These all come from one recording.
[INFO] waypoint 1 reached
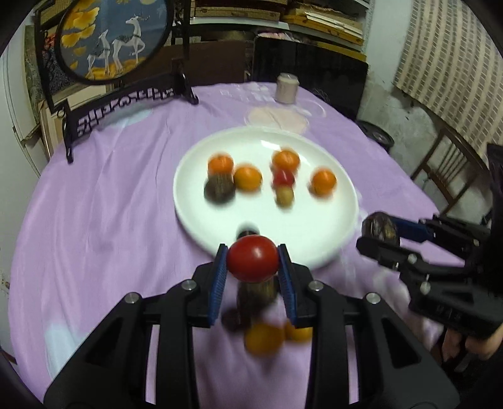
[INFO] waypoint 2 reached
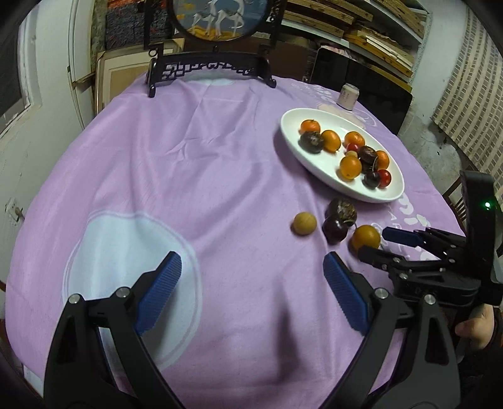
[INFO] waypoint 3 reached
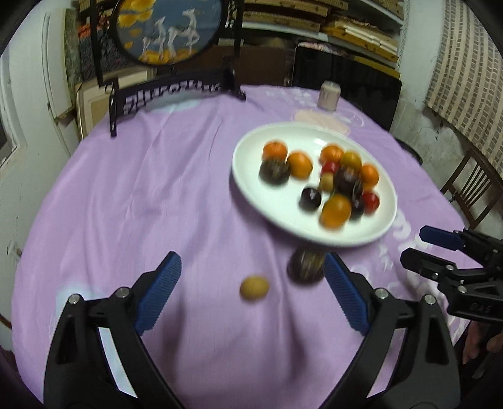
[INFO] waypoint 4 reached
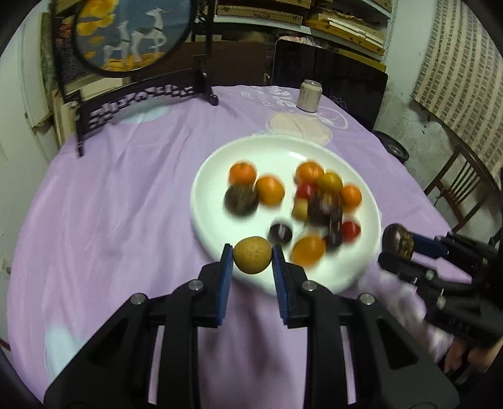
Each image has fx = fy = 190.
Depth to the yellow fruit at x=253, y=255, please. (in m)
0.113 m
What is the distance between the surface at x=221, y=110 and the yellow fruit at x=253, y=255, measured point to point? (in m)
0.434 m
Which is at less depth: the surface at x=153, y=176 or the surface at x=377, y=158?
the surface at x=153, y=176
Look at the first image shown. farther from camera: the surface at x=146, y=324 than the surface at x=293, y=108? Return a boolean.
false
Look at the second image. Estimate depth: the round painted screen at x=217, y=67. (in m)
0.482 m
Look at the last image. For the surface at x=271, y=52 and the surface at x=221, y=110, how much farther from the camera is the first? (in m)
0.459 m
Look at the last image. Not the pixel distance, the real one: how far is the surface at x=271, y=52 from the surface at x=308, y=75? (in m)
0.275 m
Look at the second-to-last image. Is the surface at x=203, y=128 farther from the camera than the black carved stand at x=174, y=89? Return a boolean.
false
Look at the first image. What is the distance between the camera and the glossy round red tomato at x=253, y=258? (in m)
0.102 m
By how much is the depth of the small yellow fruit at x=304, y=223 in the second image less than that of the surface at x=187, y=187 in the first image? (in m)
0.052 m
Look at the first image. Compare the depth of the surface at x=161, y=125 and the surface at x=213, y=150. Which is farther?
the surface at x=161, y=125
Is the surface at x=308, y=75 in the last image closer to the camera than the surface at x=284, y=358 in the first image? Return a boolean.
false
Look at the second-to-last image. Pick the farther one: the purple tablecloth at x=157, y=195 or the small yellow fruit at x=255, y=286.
the purple tablecloth
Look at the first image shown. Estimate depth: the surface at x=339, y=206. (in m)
0.260 m
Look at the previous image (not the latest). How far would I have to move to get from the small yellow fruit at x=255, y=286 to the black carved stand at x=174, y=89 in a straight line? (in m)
0.523 m
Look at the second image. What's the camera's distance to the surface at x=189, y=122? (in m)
0.305 m
